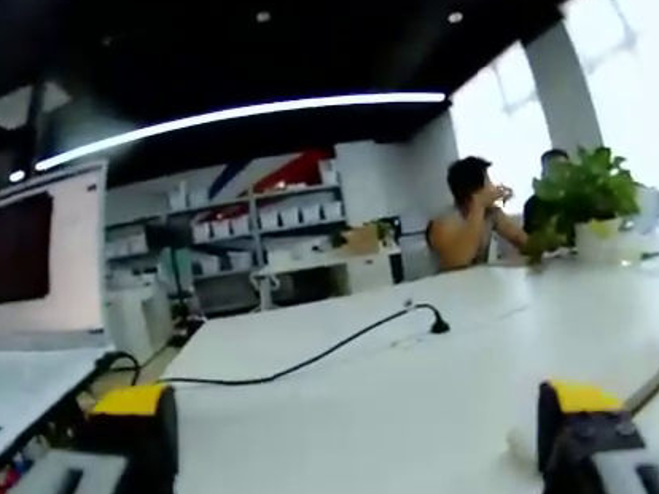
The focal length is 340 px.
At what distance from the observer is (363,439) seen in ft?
0.985

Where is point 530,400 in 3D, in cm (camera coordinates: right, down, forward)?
(21.2, 16.8, 28.2)

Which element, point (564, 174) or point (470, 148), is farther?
point (470, 148)

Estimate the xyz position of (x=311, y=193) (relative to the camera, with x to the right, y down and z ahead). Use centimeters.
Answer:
(-29.6, -84.4, 525.0)

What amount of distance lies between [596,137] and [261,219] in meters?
4.527

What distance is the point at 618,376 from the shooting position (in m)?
0.246

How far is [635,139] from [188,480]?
2.969 metres

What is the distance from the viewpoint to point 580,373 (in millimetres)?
291

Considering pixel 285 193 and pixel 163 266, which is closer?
pixel 163 266

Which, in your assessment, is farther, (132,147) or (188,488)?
(132,147)

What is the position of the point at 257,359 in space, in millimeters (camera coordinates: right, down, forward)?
(-143, 217, 612)

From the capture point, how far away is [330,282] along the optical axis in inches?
137.73

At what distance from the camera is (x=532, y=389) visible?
30.2 centimetres

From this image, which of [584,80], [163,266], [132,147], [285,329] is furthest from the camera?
[132,147]

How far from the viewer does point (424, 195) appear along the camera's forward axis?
5.343m

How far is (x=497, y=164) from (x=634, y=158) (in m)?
1.840

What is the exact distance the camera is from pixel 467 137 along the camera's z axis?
3951 mm

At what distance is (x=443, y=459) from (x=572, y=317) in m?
0.403

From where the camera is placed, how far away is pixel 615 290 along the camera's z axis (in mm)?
505

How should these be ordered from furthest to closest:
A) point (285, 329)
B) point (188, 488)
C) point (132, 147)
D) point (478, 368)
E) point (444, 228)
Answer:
point (132, 147), point (444, 228), point (285, 329), point (478, 368), point (188, 488)

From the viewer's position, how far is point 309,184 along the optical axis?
527.8 cm

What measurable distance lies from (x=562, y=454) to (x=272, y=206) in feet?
17.167

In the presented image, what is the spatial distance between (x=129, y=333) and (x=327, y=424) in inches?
121.22
